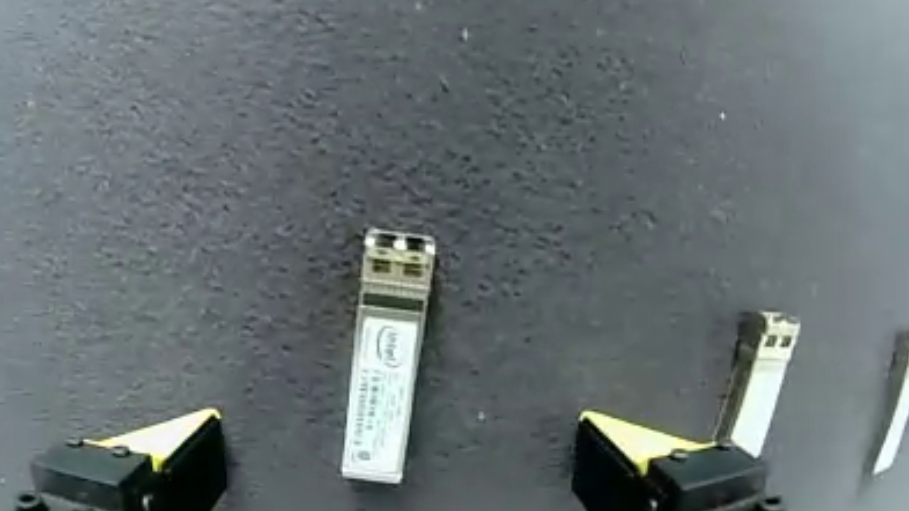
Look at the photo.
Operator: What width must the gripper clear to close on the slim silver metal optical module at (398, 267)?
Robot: approximately 1.3 cm
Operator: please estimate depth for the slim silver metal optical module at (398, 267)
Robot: approximately 9.8 cm
